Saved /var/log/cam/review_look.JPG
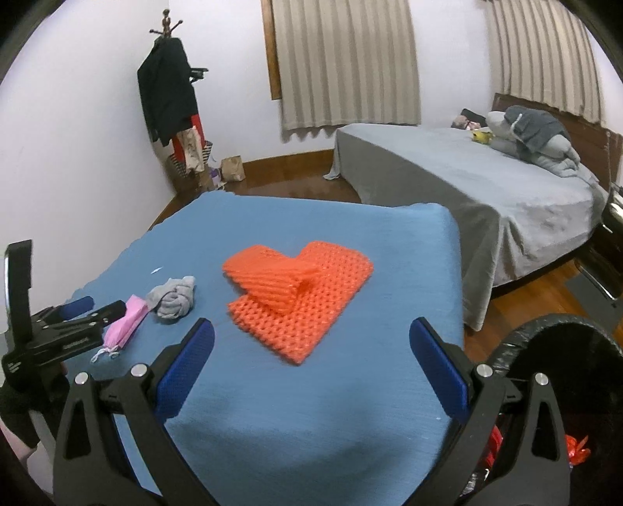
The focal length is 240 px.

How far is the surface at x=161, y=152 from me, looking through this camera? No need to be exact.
roughly 1476 millimetres
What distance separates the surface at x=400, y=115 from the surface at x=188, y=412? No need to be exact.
roughly 2858 millimetres
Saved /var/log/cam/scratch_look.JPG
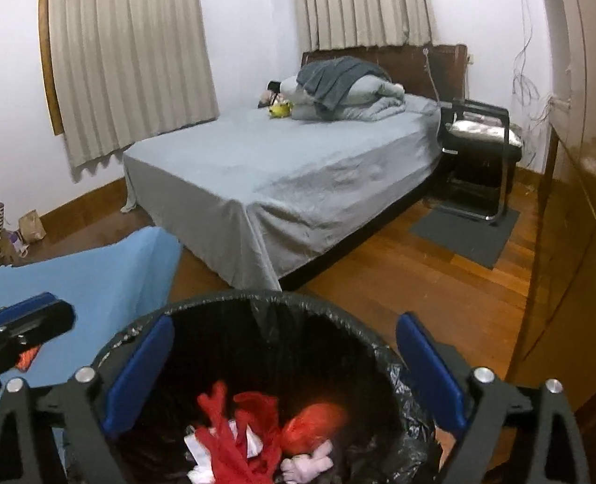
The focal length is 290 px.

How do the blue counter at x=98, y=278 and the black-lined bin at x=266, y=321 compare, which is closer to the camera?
the black-lined bin
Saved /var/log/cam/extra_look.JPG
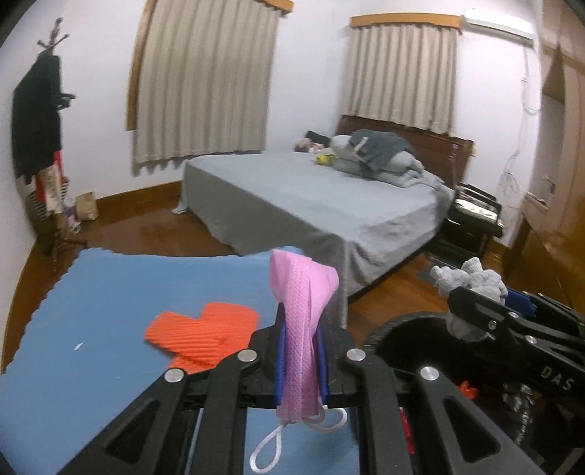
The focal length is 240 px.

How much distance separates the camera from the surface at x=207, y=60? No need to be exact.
roughly 1839 millimetres
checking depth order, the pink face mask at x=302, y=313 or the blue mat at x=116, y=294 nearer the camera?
the pink face mask
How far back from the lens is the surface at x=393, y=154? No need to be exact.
roughly 1599 millimetres
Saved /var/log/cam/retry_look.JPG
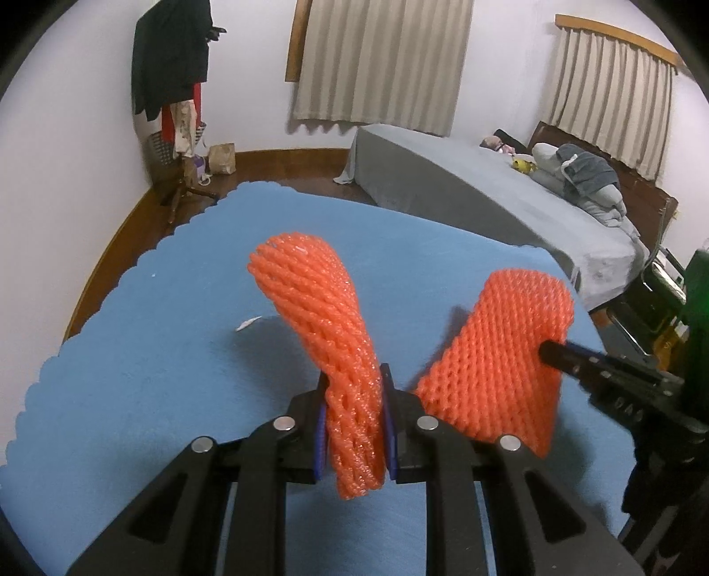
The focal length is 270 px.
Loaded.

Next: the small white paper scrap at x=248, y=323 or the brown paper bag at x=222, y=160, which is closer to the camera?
the small white paper scrap
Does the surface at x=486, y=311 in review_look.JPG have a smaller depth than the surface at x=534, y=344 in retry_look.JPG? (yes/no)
no
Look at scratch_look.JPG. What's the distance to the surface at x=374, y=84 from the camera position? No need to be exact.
roughly 1459 millimetres
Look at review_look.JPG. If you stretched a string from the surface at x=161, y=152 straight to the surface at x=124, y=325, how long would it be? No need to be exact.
roughly 1825 millimetres
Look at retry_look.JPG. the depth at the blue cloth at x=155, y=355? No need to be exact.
roughly 168 millimetres
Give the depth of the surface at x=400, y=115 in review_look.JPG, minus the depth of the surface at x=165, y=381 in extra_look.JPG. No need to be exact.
2137 millimetres
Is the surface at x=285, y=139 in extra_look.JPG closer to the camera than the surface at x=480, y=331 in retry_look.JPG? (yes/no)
no
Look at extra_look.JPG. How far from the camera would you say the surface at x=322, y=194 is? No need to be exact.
roughly 1187 millimetres
